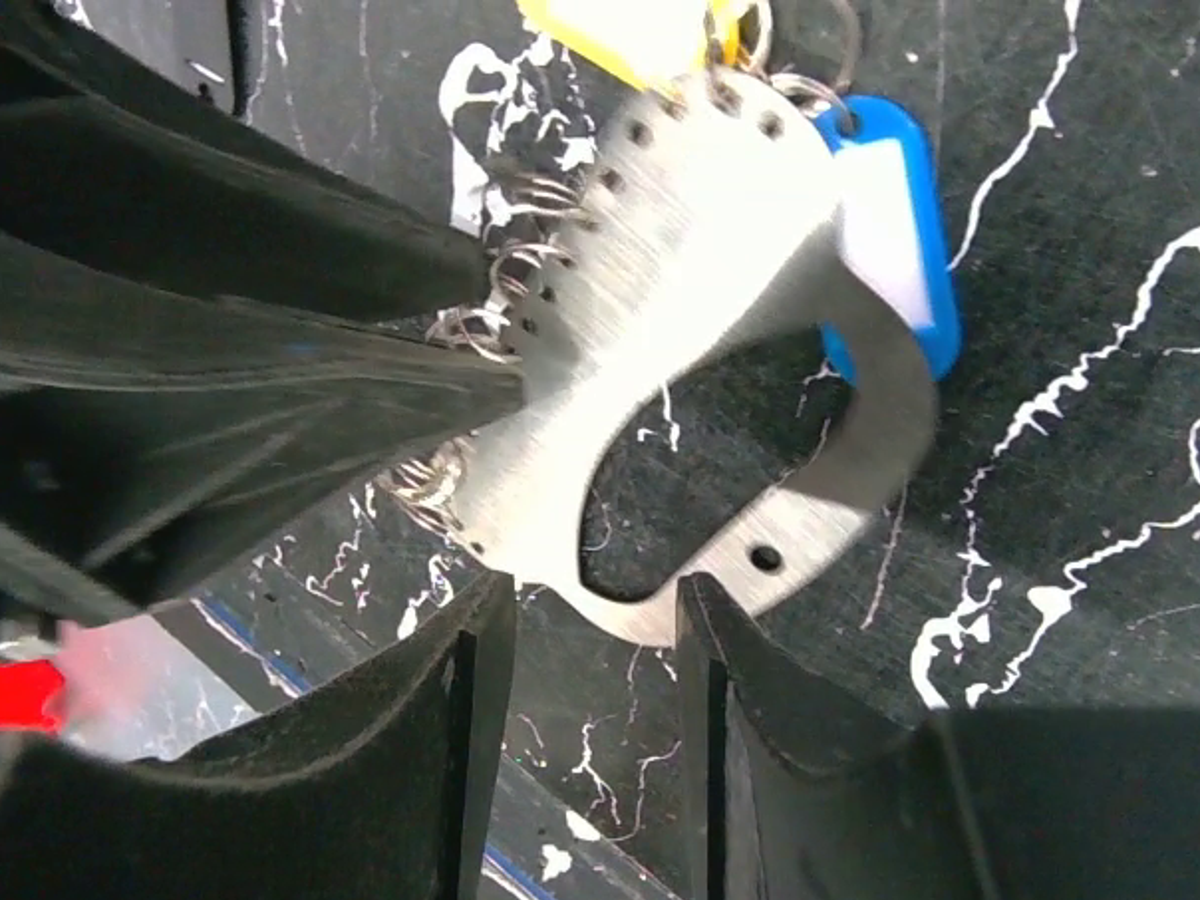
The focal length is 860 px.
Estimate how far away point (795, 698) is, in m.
0.088
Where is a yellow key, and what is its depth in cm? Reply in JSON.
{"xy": [612, 40], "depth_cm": 14.8}
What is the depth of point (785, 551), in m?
0.180
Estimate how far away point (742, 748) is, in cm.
7.6
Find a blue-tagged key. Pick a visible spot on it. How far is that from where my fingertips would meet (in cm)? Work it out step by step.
Where the fingertips would meet: pixel (589, 588), depth ≈ 14.9 cm
Blue-tagged key: pixel (895, 249), depth ≈ 13.9 cm
Ahead = object depth - fingertip depth = 13.9 - 14.9 = -1.0 cm
Right of the fingertips ≈ 5.0 cm
Down from the fingertips ≈ -5.6 cm
Total distance = sqrt(ahead^2 + right^2 + down^2) = sqrt((-1.0)^2 + 5.0^2 + (-5.6)^2) = 7.6 cm
